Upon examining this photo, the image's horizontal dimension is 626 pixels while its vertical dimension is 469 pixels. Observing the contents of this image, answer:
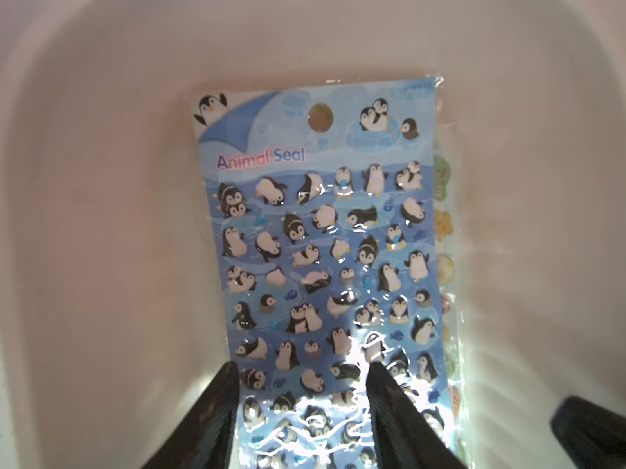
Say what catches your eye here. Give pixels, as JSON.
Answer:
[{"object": "white plastic box", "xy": [87, 183]}, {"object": "blue penguin sticker sheet", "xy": [322, 243]}]

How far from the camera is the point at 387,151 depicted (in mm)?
116

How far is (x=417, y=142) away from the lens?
0.386ft

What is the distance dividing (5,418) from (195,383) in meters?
0.083

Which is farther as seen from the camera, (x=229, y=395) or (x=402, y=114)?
(x=402, y=114)

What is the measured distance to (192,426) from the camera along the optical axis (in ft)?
0.212

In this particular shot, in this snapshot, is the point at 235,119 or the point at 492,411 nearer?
the point at 235,119

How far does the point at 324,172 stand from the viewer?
114 millimetres

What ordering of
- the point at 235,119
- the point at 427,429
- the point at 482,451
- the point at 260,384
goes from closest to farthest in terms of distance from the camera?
the point at 427,429
the point at 235,119
the point at 260,384
the point at 482,451

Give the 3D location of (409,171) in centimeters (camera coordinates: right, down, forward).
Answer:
(4.3, -2.6, 11.9)

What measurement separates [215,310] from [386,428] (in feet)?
0.276

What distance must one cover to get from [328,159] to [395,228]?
0.044m

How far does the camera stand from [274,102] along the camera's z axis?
0.353 ft

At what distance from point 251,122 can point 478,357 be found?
6.37 inches

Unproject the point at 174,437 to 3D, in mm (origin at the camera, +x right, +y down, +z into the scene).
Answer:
(-33, 45, 62)

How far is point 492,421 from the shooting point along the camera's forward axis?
0.151 metres

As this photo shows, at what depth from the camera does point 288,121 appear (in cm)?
10.9

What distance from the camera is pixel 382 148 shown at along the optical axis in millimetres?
115
